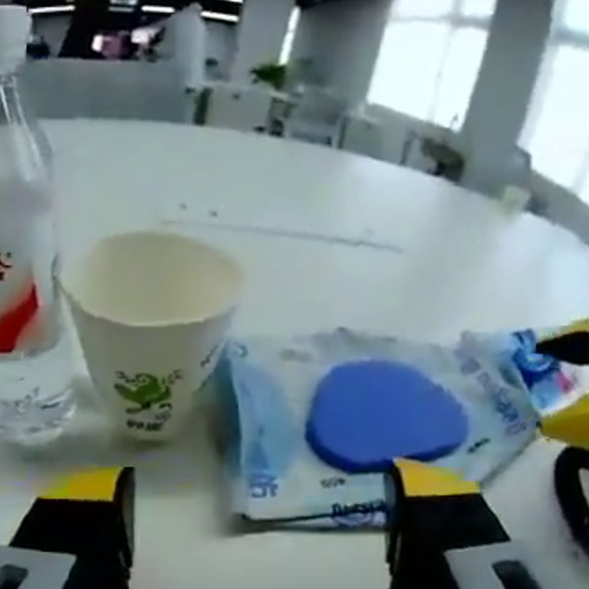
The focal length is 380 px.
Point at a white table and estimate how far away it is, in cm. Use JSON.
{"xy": [388, 200], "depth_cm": 62.3}
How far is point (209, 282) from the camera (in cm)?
16.2
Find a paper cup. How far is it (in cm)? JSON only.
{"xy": [151, 326], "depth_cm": 12.1}
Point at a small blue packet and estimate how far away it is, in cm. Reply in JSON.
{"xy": [515, 363], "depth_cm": 23.7}
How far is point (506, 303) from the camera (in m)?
0.39
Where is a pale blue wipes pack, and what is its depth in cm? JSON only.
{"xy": [379, 425], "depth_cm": 19.1}
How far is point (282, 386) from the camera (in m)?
0.20
